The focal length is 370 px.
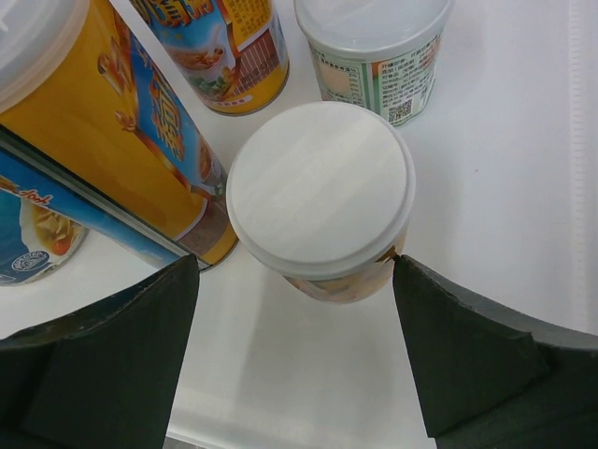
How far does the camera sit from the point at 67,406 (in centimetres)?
6.7

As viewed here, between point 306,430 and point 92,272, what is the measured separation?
0.144 metres

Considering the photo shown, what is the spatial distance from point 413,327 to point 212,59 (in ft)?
0.504

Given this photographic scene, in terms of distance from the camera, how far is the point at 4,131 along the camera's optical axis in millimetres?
82

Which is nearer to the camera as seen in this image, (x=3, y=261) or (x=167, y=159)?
(x=167, y=159)

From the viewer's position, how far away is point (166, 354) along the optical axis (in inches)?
4.50

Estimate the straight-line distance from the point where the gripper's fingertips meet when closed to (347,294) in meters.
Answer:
0.026

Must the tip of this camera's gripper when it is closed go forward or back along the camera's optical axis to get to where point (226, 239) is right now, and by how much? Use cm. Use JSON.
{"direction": "forward", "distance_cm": 3.9}

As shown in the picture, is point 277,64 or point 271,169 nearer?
point 271,169

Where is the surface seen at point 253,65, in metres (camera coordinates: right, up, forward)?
(-0.024, 0.086, 0.197)

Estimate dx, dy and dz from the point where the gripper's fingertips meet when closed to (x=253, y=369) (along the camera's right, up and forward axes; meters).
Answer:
(-0.020, -0.051, 0.023)

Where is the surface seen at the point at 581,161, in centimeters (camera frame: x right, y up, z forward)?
(13.7, 3.1, 17.4)

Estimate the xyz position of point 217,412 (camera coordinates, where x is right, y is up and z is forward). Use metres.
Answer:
(-0.038, -0.087, 0.168)

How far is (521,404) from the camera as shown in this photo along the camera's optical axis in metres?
0.064

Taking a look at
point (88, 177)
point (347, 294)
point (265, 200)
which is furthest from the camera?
point (347, 294)

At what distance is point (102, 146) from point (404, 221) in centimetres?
9.3

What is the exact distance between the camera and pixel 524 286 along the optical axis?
16.2cm

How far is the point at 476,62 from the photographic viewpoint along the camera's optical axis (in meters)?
0.204

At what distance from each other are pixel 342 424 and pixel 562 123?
0.595 feet

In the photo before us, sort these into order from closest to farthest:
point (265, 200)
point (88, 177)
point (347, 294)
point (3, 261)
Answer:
point (88, 177) < point (265, 200) < point (347, 294) < point (3, 261)

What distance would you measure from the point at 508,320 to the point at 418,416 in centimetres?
9.3

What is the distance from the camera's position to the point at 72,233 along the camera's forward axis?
0.674 feet

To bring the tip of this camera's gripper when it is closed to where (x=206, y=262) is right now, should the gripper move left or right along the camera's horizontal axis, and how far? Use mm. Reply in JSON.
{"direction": "left", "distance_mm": 45}

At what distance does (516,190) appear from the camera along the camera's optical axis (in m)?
0.177

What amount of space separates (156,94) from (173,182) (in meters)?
0.030

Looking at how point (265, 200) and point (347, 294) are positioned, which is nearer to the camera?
point (265, 200)

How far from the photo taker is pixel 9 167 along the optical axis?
0.296 feet
